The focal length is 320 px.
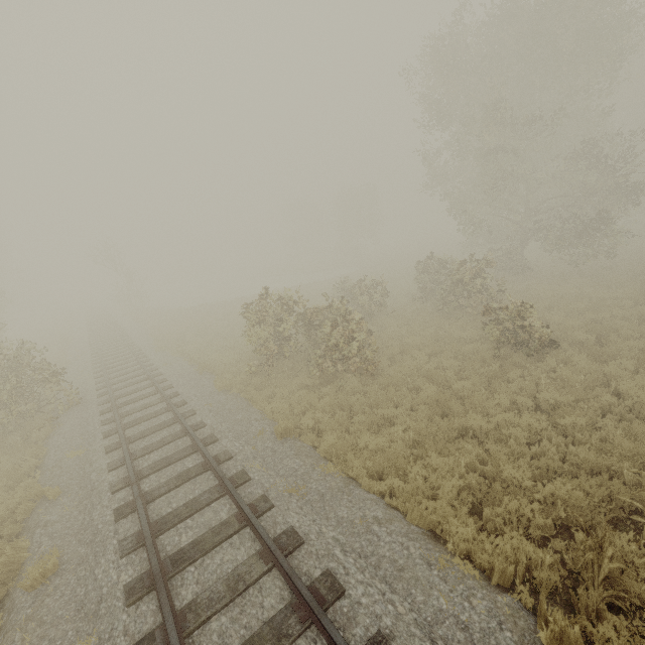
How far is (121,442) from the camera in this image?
8.86 metres

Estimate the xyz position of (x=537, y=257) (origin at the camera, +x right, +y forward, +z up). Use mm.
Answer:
(18243, 27344, 5511)

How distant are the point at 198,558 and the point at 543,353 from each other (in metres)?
11.2

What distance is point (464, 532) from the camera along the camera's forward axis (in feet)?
17.6

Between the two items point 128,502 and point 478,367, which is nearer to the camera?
point 128,502

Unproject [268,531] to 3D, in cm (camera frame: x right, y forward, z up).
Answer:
(-94, 561, -363)

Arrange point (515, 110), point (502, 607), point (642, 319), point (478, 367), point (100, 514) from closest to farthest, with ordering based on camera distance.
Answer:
point (502, 607) → point (100, 514) → point (478, 367) → point (642, 319) → point (515, 110)

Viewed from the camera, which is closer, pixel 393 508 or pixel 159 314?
pixel 393 508

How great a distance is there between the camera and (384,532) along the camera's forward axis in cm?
539

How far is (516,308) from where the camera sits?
430 inches

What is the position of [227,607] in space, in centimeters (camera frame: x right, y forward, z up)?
(-134, 454, -400)

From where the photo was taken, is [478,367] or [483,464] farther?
[478,367]

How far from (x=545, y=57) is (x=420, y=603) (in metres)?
24.4

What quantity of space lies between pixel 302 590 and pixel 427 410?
5638 millimetres

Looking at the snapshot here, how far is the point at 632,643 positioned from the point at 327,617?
346cm

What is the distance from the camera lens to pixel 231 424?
9.53 meters

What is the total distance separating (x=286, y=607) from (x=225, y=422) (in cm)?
588

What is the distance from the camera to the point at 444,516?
19.0 feet

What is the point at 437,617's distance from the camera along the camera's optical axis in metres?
4.12

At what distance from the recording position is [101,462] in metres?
8.52

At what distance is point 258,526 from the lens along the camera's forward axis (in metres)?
5.45

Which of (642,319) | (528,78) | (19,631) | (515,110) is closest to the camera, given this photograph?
(19,631)
